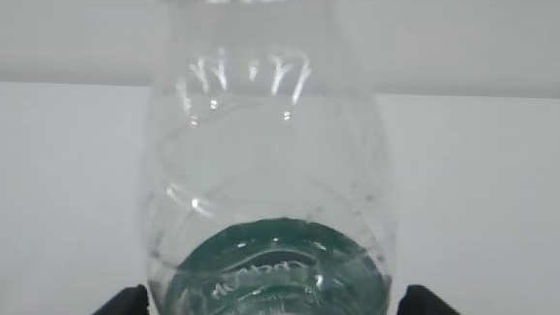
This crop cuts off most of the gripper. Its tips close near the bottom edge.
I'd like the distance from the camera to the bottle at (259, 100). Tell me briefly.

Estimated at 39.6 cm.

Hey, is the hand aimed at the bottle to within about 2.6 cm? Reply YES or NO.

YES

